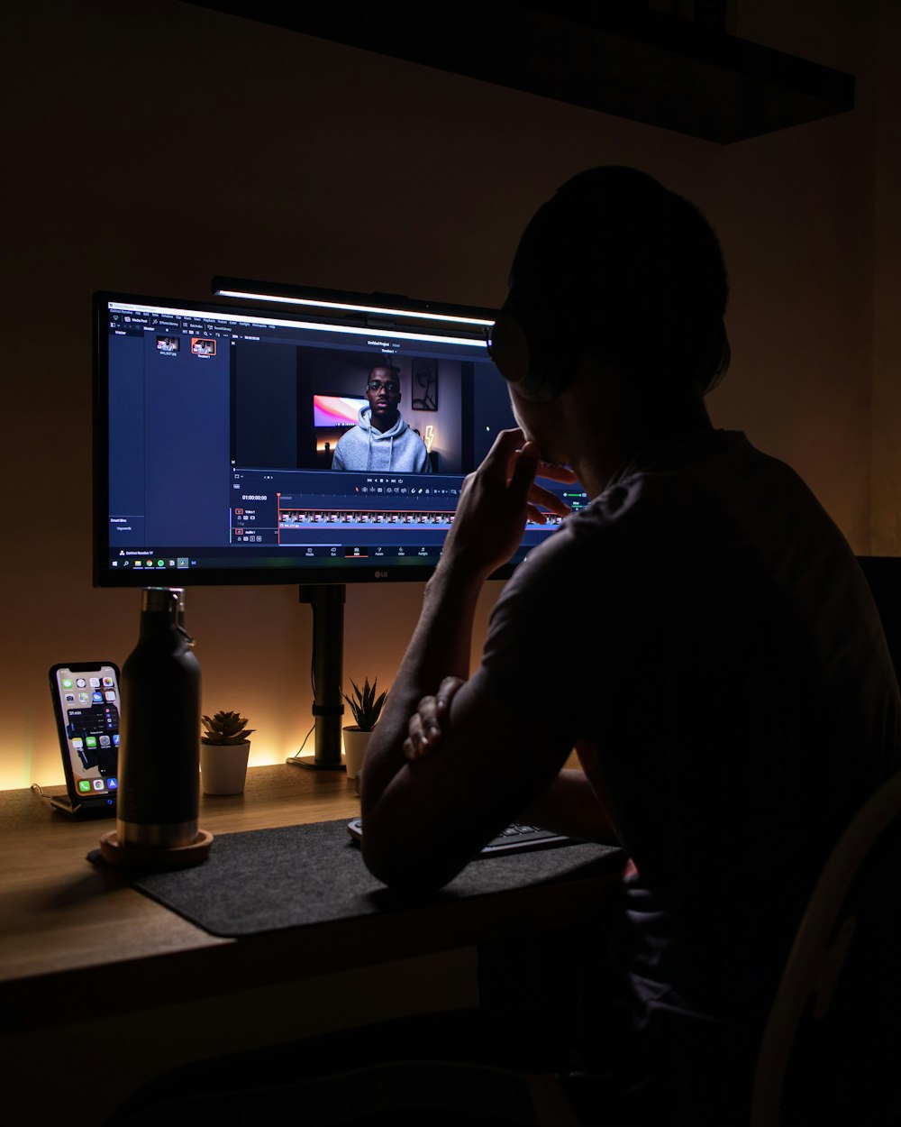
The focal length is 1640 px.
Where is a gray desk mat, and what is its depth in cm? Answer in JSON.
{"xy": [332, 877], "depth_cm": 157.2}
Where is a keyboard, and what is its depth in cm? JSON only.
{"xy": [503, 841], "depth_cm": 168.3}
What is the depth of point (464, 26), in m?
2.174
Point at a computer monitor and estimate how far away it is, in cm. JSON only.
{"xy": [276, 436], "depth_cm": 204.5}
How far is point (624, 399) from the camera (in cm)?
151.8
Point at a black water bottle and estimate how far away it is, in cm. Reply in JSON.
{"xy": [159, 729], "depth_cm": 159.0}
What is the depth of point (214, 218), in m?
2.190
